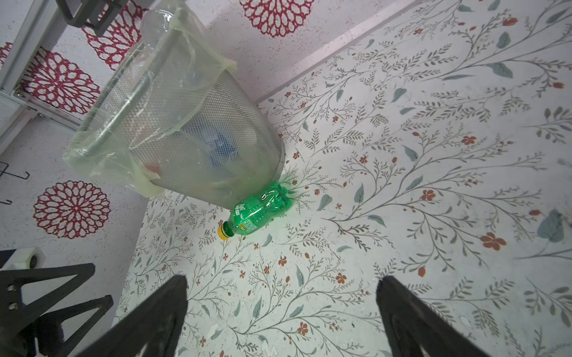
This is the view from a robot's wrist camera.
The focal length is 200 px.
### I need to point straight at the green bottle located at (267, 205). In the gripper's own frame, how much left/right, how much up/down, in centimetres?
left: 3.2 centimetres; down: 11.8 centimetres

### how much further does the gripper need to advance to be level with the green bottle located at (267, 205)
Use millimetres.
approximately 237 millimetres

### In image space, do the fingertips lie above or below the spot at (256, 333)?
above

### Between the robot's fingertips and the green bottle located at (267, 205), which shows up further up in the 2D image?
the green bottle located at (267, 205)

